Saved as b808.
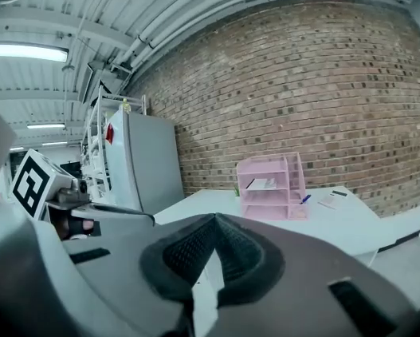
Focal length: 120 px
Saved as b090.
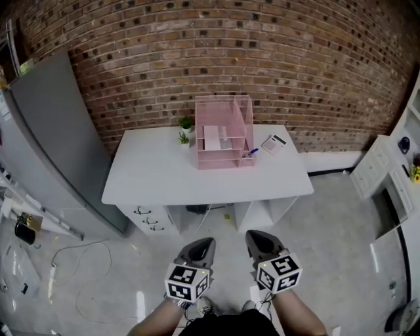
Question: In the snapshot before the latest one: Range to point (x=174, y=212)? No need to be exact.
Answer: 80 centimeters.

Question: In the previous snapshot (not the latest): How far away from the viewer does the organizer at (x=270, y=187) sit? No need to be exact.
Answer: 51 centimeters.

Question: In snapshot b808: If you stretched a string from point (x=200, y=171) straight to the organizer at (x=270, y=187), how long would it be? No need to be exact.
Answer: 77 centimeters.

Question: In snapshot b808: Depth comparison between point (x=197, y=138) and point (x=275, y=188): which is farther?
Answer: Point (x=197, y=138).

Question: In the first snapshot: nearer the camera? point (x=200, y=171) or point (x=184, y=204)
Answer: Point (x=184, y=204).

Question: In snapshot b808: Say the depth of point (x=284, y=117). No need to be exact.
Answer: 72 centimeters.

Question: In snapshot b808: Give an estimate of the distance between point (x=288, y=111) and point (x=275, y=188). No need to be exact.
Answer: 60 centimeters.

